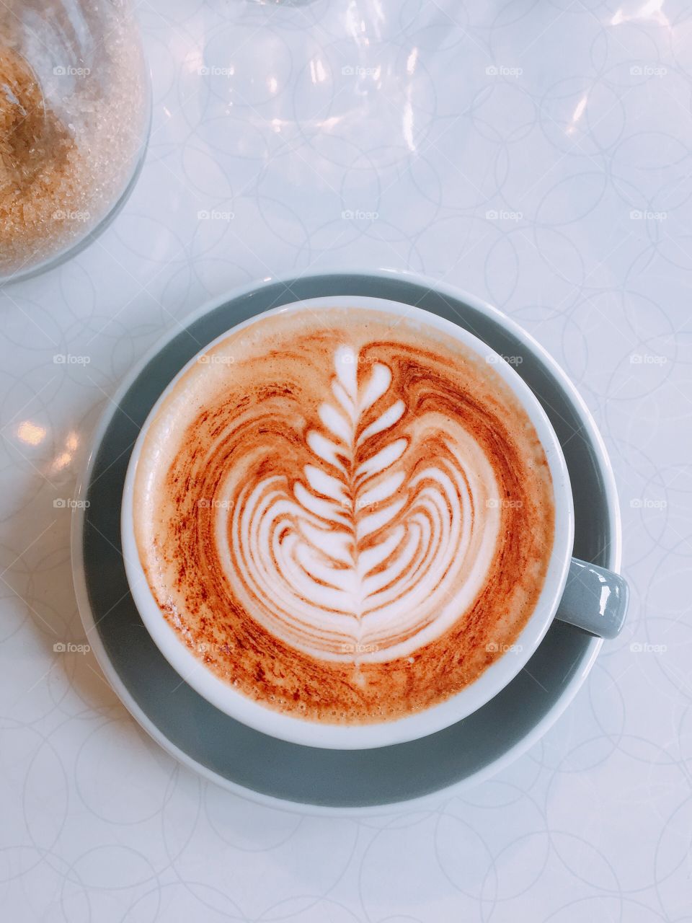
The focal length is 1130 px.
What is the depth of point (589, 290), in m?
0.33
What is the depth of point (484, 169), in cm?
33.5
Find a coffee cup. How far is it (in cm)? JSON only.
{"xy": [388, 500], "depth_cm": 28.5}
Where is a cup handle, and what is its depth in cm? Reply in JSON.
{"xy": [594, 599], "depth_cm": 27.7}
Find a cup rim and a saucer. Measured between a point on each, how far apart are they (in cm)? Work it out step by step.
Cup rim: pixel (424, 716), depth ~ 27.1 cm
Saucer: pixel (282, 758), depth ~ 29.2 cm
Gap across the image ~ 3.8 cm
Depth gap = 29.2 - 27.1 = 2.1 cm
Straight-line distance = sqrt(gap across the image**2 + depth gap**2) = sqrt(3.8**2 + 2.1**2) = 4.3 cm
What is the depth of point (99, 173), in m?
0.30
